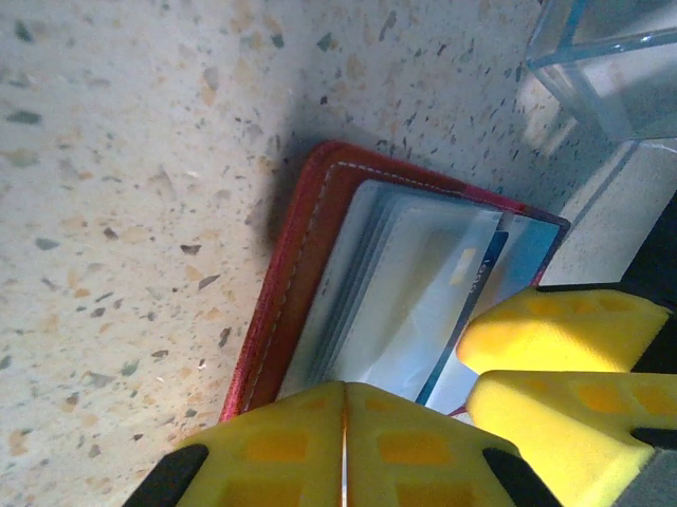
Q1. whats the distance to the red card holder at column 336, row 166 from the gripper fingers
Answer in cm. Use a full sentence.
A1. The Euclidean distance from the gripper fingertips to the red card holder at column 336, row 166 is 5.4 centimeters.

